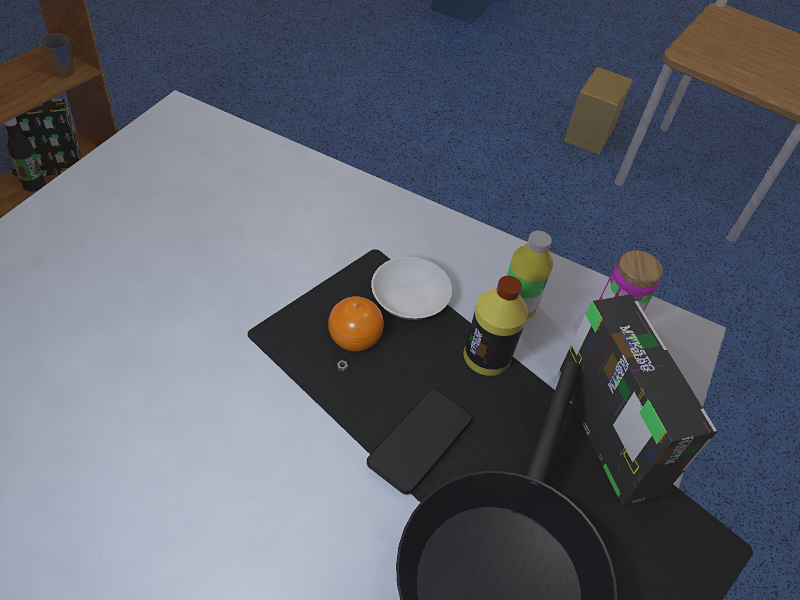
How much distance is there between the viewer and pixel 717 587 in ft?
2.783

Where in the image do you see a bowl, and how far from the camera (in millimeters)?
[411,288], 1090 millimeters

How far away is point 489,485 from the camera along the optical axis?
86.9 centimetres

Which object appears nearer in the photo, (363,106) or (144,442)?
(144,442)

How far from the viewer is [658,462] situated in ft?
2.680

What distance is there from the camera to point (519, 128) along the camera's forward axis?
2.490 meters

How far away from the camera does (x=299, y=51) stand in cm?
265.8

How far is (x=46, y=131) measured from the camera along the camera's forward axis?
2007mm

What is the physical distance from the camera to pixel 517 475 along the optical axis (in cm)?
86.5

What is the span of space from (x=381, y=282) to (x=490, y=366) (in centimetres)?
20.7

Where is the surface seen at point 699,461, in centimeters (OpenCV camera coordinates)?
(70.5, 38.0, 172.6)

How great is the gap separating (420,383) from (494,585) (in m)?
0.278

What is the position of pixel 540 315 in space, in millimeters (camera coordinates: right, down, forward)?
(208, 23, 1087)

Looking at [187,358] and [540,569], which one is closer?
[540,569]

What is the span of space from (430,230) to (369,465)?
431 millimetres

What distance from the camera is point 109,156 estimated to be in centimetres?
121.8

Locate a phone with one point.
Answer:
(419,441)

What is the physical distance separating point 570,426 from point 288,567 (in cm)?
40.2

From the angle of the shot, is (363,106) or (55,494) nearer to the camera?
(55,494)
